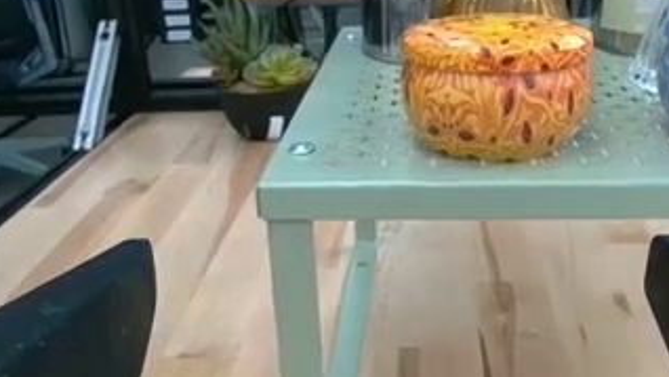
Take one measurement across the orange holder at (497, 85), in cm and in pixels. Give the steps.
True size ≈ 5.7 cm
Edges: (402, 88), (590, 88)
Size in the image = 590 - 402 = 188 px
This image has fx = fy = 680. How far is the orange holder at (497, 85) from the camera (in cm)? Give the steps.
Depth = focal length × true size / size in the image = 680 × 5.7 / 188 = 20.6 cm
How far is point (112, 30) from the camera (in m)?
0.709
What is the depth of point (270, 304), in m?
0.414
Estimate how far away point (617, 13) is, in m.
0.332
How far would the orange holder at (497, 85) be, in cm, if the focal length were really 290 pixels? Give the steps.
Depth = focal length × true size / size in the image = 290 × 5.7 / 188 = 8.8 cm
